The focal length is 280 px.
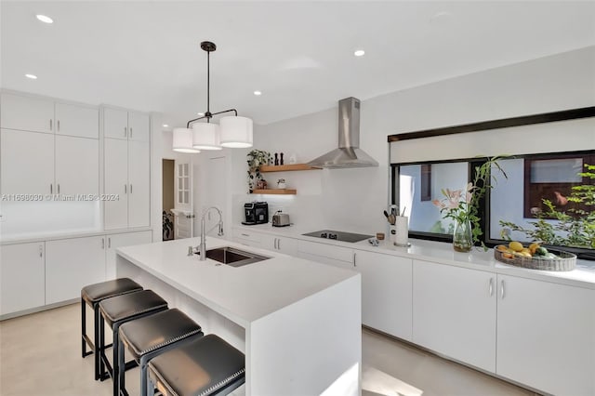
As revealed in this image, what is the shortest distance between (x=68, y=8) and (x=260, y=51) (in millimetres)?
1193

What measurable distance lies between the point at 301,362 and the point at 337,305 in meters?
0.35

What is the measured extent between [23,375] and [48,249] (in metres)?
1.53

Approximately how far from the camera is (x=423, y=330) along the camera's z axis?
2363mm

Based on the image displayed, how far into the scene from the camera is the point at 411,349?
2.46 m

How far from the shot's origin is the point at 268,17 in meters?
1.72

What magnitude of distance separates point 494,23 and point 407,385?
253cm

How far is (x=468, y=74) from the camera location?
2.55 m

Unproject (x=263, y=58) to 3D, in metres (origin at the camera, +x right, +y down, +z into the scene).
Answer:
(-0.28, -1.14, 2.26)

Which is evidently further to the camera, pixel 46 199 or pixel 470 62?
pixel 46 199

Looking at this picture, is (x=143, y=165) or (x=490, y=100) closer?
(x=490, y=100)

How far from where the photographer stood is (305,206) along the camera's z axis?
4031 mm

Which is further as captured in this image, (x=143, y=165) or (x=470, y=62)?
(x=143, y=165)

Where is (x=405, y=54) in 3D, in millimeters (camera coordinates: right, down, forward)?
(857, -1137, 2199)

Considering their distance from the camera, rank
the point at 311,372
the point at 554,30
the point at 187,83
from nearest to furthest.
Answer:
1. the point at 311,372
2. the point at 554,30
3. the point at 187,83

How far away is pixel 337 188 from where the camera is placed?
361cm

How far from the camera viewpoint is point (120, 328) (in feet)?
5.25

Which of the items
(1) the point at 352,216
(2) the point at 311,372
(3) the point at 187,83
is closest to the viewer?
(2) the point at 311,372

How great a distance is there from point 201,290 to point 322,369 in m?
0.76

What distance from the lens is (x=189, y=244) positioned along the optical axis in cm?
265

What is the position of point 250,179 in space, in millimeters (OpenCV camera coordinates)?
(-783, -302, 4633)

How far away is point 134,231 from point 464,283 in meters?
3.89

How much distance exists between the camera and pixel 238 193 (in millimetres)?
4449
